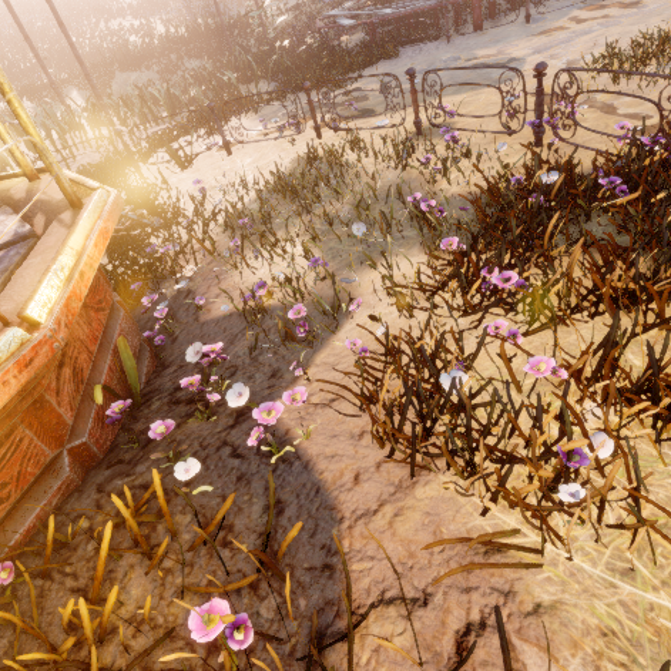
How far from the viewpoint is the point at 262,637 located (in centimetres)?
206

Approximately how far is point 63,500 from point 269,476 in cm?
158

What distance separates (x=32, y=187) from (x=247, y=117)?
7359mm

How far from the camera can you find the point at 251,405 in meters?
3.41

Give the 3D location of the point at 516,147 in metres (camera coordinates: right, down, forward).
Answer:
(2.30, -2.42, 5.70)

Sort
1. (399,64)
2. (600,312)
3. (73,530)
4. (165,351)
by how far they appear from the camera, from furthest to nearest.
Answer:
1. (399,64)
2. (165,351)
3. (600,312)
4. (73,530)

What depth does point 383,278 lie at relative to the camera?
4531 millimetres

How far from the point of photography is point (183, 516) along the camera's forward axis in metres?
2.64

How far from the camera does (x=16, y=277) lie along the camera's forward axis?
296 cm

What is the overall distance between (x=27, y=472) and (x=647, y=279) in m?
4.18

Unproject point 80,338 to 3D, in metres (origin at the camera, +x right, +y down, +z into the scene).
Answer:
(-1.96, 0.01, 3.45)

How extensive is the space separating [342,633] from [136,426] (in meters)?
2.34

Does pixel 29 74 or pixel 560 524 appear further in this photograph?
pixel 29 74

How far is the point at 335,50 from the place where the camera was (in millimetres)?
14186

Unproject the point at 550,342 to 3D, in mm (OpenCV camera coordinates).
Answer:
(1487, 34, 3217)

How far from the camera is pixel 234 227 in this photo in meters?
6.69

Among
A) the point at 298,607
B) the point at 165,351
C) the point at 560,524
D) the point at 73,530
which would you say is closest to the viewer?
the point at 560,524

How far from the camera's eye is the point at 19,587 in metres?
2.54

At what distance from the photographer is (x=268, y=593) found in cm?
221

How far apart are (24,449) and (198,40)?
24.7 meters

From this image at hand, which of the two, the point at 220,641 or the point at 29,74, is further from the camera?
the point at 29,74

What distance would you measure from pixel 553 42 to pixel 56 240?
10.6 m
